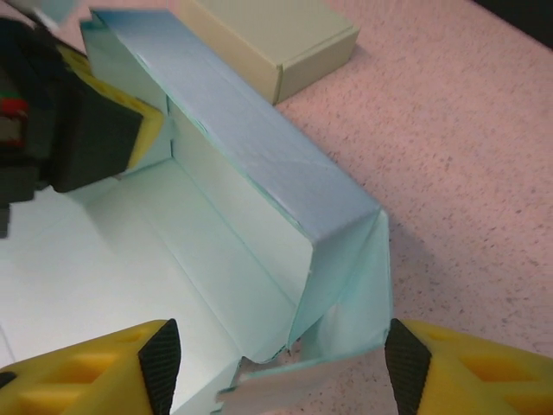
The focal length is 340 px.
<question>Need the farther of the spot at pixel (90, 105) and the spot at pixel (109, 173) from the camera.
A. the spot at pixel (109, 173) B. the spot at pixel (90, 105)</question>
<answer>A</answer>
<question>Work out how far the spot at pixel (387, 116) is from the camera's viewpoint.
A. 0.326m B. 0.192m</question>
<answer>A</answer>
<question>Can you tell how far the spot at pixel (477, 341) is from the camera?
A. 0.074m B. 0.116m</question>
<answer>A</answer>
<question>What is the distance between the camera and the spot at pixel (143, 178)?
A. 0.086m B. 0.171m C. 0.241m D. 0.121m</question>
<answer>C</answer>
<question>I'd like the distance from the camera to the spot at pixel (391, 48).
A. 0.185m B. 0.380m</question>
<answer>B</answer>
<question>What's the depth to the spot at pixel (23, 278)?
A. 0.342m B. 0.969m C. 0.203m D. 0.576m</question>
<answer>C</answer>
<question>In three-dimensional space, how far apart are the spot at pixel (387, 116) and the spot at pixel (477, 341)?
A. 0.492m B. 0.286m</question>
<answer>B</answer>
